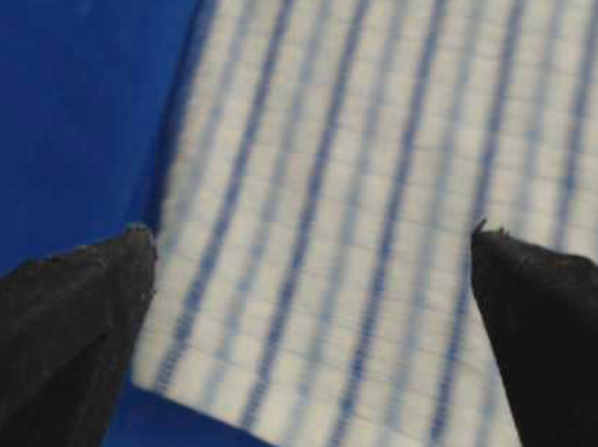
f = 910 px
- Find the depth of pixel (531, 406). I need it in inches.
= 5.3
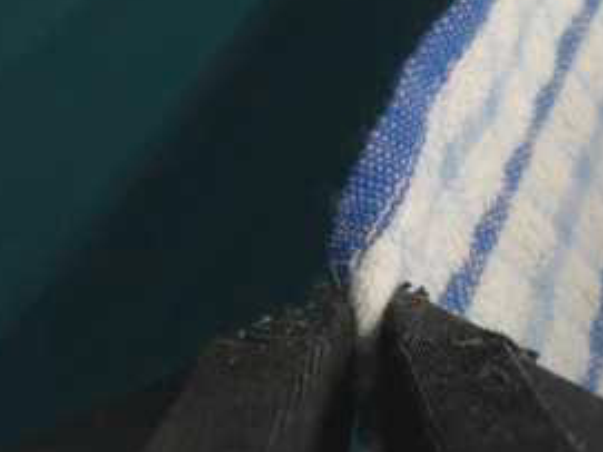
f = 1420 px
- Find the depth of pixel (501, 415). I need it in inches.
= 4.5
